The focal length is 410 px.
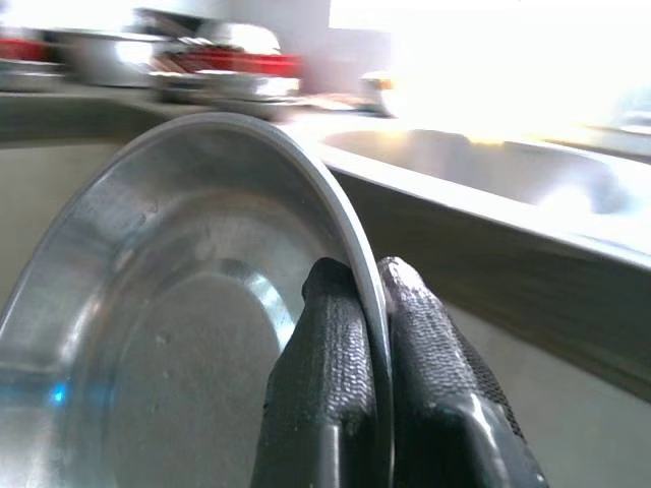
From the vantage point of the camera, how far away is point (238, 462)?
0.122 meters

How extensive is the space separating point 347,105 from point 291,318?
35.72 inches

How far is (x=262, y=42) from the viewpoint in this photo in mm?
1046

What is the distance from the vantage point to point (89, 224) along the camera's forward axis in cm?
16.0

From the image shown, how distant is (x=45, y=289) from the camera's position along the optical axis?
16.1 cm

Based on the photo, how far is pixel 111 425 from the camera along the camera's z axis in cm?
15.3

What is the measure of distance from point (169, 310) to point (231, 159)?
6.4cm

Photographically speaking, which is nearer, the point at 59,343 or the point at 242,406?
the point at 242,406

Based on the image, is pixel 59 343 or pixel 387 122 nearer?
pixel 59 343

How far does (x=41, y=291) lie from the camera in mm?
161

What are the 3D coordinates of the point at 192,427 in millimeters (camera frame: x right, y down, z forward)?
(-44, 62, 134)

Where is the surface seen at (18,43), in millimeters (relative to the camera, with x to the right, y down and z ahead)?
(-719, -459, 964)

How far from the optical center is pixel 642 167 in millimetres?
624

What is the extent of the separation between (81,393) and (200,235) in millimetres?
78

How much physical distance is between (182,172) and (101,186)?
3.4cm

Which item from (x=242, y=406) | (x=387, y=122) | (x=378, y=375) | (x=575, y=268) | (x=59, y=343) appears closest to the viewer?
(x=378, y=375)

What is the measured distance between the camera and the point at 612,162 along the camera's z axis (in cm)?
65.1

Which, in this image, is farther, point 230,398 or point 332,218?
point 230,398

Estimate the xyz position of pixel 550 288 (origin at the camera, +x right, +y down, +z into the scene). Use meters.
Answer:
(0.149, 0.033, 0.271)

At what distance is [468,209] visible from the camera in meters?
0.306

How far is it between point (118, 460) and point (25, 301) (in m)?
0.070

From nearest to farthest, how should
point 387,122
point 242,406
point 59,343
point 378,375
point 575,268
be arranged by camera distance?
point 378,375 → point 242,406 → point 59,343 → point 575,268 → point 387,122

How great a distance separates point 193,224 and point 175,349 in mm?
47
